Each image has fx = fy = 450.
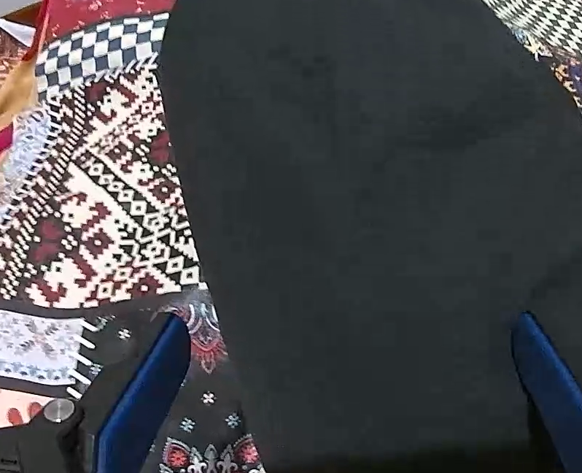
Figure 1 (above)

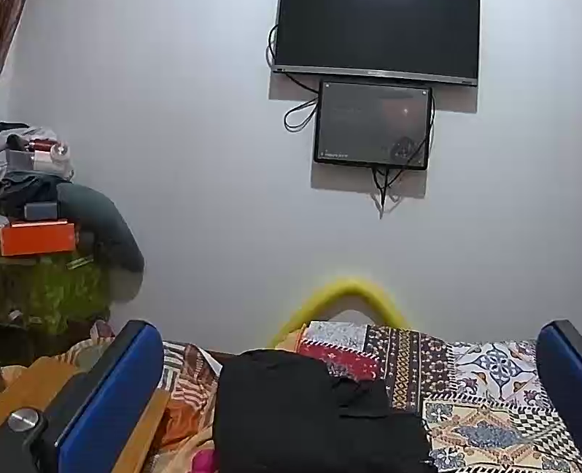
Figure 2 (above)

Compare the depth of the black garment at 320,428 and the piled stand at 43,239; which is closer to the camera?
the black garment
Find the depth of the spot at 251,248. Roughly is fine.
1687 mm
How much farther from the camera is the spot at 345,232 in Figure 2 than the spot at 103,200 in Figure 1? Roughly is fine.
1340 mm
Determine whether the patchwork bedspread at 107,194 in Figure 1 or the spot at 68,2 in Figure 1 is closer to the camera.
the patchwork bedspread at 107,194 in Figure 1
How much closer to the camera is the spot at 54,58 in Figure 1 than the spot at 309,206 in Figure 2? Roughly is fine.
1247 mm
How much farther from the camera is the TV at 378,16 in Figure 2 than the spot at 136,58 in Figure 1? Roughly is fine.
1029 mm
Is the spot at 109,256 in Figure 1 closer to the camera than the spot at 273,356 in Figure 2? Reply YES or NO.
YES
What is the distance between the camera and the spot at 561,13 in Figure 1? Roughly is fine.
443 mm
